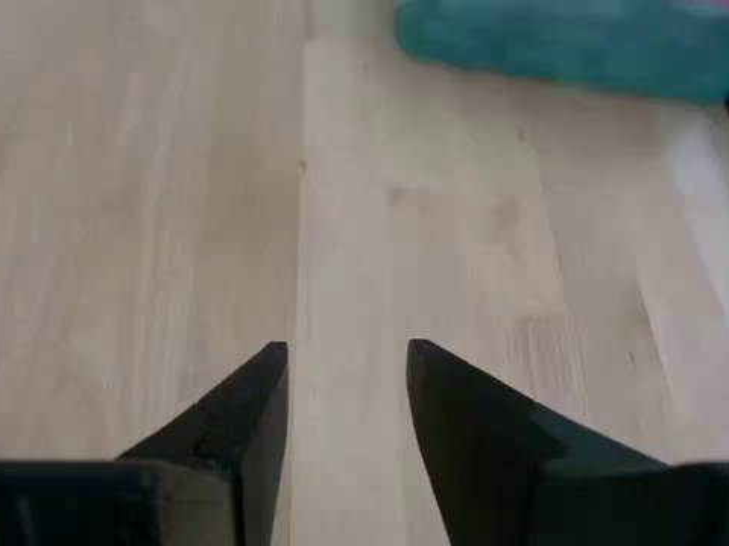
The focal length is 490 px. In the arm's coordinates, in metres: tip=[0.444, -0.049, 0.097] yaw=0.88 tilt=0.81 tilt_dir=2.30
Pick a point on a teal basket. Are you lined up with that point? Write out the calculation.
Teal basket: at (662, 47)
Spot straight below the gripper: (287, 425)
Offset right in the picture ≈ 0.213 m
Offset up in the picture ≈ 0.211 m
Picture right, in the arm's axes = (cos(yaw), sin(yaw)) = (cos(0.88), sin(0.88)) = (0.637, 0.771)
Picture up, in the arm's axes = (-sin(yaw), cos(yaw)) = (-0.771, 0.637)
Move = offset right * picture right + offset up * picture up = 0.213 * (0.637, 0.771) + 0.211 * (-0.771, 0.637) = (-0.027, 0.299) m
Target = tip + move = (0.444, -0.049) + (-0.027, 0.299) = (0.417, 0.250) m
Distance to move = sqrt((-0.027)^2 + 0.299^2) = 0.300 m
Lined up (within 0.02 m)? 0.300 >= 0.02, so no
